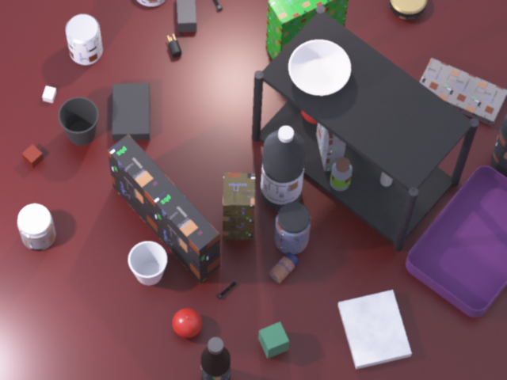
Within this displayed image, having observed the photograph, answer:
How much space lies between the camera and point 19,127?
12.085 ft

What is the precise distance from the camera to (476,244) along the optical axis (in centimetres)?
359.3

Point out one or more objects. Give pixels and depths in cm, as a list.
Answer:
- bottle (282,168): 340.4 cm
- box (374,329): 349.5 cm

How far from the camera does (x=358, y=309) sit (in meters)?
3.512

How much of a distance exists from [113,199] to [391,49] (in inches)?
28.29

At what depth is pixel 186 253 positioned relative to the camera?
11.401 feet

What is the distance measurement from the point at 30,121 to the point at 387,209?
809 millimetres

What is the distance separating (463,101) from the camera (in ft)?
12.145

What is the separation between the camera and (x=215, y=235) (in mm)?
3383

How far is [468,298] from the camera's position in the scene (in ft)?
11.631

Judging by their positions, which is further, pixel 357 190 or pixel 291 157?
pixel 357 190

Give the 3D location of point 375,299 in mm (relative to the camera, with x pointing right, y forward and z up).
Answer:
(258, 3521, -231)

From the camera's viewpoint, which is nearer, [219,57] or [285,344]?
[285,344]

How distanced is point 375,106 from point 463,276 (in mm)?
447

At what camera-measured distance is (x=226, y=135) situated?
3.685 m

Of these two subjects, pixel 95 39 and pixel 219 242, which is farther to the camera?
pixel 95 39

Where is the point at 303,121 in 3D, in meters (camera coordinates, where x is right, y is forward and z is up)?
(0.111, 3.685, 0.151)

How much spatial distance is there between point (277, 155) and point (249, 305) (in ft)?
1.148
